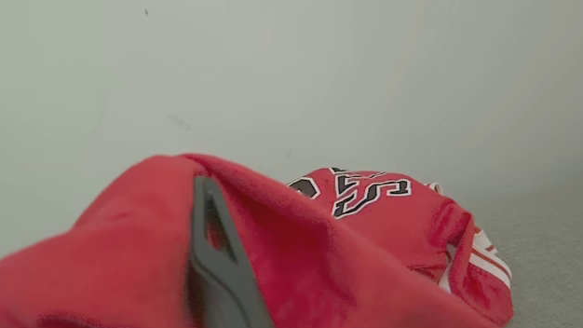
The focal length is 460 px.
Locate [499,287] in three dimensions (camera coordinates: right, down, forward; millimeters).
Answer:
(142, 86, 353)

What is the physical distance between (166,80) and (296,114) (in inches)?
7.88

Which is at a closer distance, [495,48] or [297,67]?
[297,67]

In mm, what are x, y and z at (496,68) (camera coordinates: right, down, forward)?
(304, -145, 765)

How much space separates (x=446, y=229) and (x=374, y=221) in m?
0.050

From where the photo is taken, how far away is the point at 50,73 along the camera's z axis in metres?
0.569

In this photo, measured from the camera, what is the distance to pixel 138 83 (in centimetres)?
61.0

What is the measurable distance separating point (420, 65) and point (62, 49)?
0.516 meters

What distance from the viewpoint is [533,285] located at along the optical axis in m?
0.379

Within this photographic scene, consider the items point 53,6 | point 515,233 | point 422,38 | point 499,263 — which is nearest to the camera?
point 499,263

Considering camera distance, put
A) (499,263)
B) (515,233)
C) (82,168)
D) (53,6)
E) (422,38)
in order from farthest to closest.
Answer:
(422,38)
(82,168)
(53,6)
(515,233)
(499,263)

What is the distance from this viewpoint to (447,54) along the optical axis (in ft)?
2.405

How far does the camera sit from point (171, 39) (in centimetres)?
60.6

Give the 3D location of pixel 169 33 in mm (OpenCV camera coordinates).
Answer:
(-165, -179, 602)

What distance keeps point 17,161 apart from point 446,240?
555 millimetres

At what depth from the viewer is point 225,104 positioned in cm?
65.9

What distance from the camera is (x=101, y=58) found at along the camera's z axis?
1.915 ft

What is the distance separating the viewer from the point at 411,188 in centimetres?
37.4

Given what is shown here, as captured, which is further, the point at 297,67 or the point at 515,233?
the point at 297,67

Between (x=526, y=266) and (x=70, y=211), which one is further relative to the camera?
(x=70, y=211)

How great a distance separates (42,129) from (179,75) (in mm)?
210

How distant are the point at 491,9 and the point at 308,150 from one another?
32.9cm

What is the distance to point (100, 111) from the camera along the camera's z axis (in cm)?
60.6
